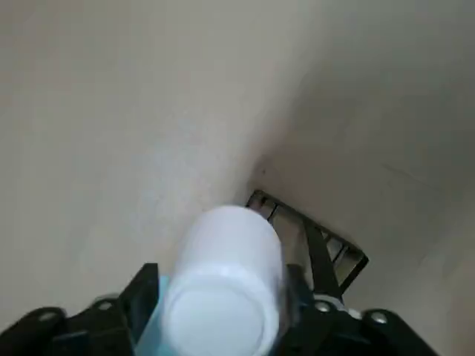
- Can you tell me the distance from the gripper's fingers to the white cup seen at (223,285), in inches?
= 1.3
